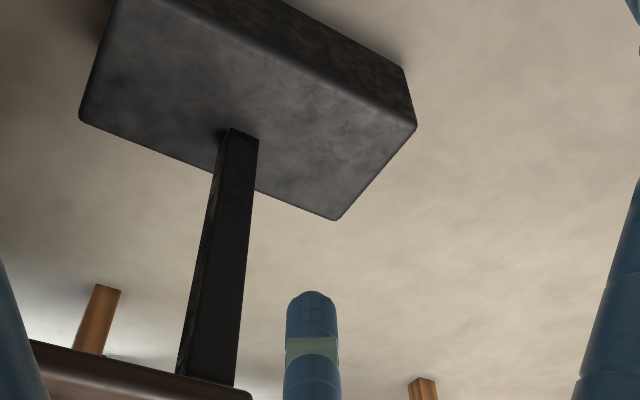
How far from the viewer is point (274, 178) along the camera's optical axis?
3.350 feet

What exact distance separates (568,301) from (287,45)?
134.4 cm

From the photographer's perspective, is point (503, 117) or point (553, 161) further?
point (553, 161)

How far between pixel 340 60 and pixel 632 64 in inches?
25.68

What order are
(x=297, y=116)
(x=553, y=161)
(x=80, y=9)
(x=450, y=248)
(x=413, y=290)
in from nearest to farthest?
1. (x=297, y=116)
2. (x=80, y=9)
3. (x=553, y=161)
4. (x=450, y=248)
5. (x=413, y=290)

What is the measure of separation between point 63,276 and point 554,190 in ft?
4.669

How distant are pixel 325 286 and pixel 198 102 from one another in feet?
2.886

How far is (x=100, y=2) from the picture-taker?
99.6 cm

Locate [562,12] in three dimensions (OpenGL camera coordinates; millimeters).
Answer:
(479, 371, -1028)

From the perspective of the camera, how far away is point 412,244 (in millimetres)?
1497

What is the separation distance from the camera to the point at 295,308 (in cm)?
18.2

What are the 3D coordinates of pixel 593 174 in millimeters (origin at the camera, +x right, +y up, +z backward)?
(697, 65, -1326)

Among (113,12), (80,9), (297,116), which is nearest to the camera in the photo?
(113,12)

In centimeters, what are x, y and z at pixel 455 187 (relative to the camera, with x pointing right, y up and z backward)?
(35.1, 3.2, -134.7)

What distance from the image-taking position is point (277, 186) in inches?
40.77

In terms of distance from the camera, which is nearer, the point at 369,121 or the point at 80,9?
the point at 369,121

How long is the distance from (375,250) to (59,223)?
0.877m

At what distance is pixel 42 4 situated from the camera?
99.6cm

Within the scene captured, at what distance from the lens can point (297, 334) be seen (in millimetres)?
172

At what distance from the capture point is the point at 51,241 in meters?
1.457

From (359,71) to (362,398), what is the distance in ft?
5.258

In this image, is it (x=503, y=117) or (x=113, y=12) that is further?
(x=503, y=117)

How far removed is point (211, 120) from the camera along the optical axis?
3.031 feet
